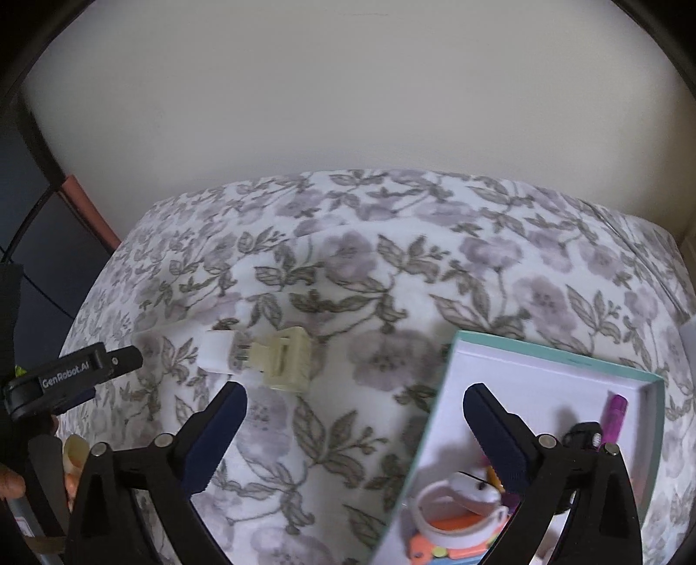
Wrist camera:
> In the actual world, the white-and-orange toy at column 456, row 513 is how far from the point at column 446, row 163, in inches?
16.2
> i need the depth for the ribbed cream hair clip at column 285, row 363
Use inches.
8.1
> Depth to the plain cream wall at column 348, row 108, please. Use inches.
12.4
